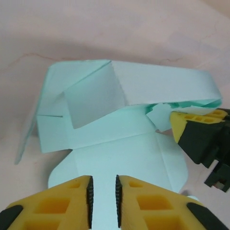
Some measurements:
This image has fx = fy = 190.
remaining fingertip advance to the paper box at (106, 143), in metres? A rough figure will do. 0.13 m
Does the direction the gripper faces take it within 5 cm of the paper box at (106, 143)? No
